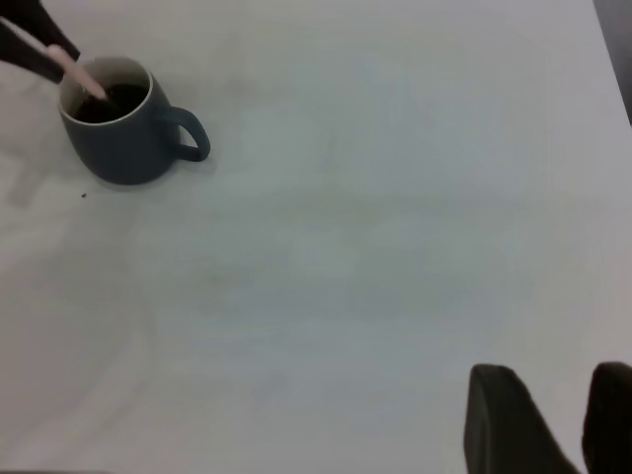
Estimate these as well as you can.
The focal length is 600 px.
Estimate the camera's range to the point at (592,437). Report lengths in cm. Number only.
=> 13
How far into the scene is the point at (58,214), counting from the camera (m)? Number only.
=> 0.55
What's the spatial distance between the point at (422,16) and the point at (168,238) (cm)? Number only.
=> 38
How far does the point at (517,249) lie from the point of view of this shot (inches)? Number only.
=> 21
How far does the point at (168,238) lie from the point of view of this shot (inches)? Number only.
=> 21
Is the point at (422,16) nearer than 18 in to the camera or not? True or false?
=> False
